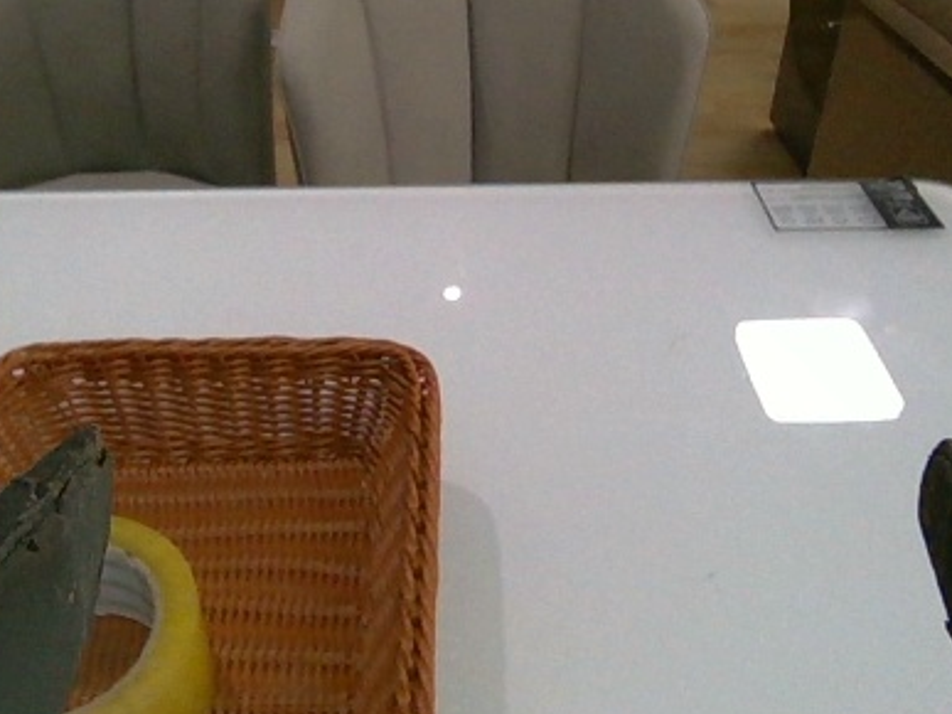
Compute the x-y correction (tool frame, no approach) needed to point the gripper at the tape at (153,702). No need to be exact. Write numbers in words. Left by four inches, down by ten inches
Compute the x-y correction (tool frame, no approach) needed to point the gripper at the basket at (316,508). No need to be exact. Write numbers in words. Left by three inches, down by twelve inches
